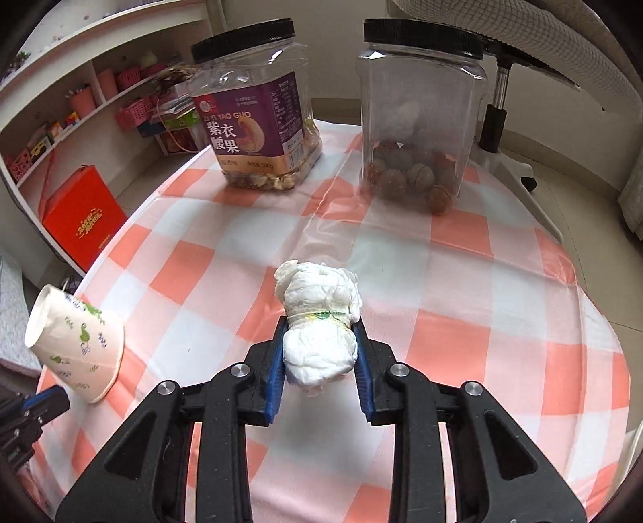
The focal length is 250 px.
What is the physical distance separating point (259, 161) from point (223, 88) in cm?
7.9

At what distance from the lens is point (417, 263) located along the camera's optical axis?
174 millimetres

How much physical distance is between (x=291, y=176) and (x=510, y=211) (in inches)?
9.04

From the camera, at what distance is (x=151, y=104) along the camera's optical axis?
2.435 feet

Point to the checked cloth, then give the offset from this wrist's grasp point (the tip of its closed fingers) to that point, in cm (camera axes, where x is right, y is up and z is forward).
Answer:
(462, 281), offset (10.2, 2.3, 3.1)

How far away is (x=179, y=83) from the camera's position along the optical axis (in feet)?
2.226

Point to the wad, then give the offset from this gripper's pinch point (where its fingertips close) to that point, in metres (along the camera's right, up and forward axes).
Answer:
[322,322], offset (-0.001, 0.013, -0.031)

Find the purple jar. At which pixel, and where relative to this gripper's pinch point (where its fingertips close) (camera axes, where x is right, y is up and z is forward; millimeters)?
[257, 116], offset (-52, 154, 40)

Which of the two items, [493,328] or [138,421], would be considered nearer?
[138,421]

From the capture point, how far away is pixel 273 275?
0.181m

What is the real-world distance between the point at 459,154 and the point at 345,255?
126 millimetres

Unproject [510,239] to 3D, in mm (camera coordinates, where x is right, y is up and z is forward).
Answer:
(170, 21, 176)

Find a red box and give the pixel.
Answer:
(84, 221)

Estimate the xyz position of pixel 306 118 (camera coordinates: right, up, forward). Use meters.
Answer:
(-0.015, 0.141, 0.212)

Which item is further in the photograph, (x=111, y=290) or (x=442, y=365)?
(x=111, y=290)

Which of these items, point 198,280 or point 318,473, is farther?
point 198,280

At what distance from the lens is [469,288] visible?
0.157 meters

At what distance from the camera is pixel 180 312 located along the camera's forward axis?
0.171 m

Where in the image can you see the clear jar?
[418,120]

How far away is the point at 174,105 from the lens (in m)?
0.704

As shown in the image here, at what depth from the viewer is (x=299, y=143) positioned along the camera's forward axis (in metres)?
0.216

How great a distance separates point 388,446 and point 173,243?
0.250 m
